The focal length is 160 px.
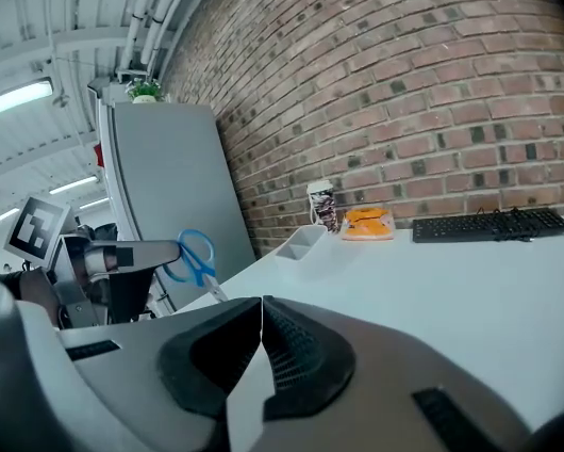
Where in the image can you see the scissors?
(195, 256)

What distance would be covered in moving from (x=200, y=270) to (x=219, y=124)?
0.908 meters

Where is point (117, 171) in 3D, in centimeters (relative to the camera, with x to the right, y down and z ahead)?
(-58.2, -19.2, 38.0)

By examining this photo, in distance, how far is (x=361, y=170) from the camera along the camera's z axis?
47.0cm

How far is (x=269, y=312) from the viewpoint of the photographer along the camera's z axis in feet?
0.313

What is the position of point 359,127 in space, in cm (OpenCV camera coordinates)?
(24.2, -29.4, 42.2)

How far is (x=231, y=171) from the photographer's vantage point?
0.852m

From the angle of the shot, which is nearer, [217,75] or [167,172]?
[167,172]

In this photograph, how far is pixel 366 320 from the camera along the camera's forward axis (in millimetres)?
212

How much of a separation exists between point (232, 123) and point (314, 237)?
28.26 inches

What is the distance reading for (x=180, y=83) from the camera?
2.862 feet

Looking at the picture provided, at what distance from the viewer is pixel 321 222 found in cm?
52.9

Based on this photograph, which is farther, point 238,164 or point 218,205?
point 238,164

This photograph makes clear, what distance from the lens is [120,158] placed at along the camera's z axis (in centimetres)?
38.4

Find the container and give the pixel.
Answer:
(301, 242)

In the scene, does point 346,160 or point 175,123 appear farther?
point 175,123

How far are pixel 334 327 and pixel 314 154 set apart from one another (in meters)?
0.569

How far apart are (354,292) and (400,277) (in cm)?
9.3

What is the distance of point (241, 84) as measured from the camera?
0.591 metres
